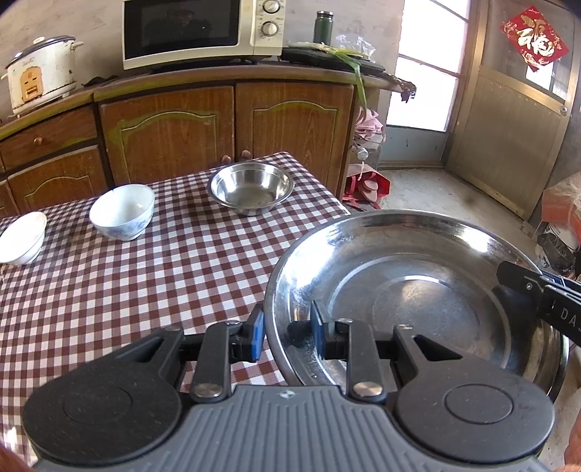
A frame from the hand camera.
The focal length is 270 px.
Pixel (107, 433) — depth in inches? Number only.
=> 1.5
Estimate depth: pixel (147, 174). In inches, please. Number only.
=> 26.8
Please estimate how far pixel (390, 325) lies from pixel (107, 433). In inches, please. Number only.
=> 6.5
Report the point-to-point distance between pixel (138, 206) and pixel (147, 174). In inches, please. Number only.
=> 11.1
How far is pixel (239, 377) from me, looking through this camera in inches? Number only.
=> 11.1
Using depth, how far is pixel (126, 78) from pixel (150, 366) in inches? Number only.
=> 34.4
